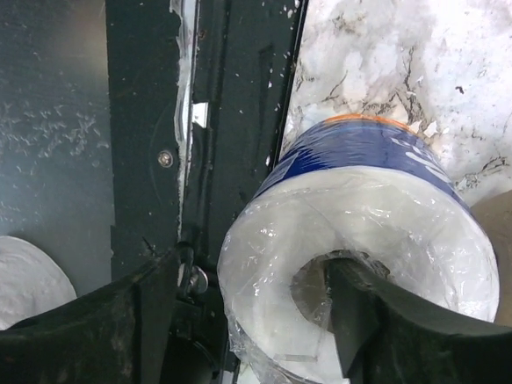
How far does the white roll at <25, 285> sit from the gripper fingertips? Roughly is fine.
249 millimeters.
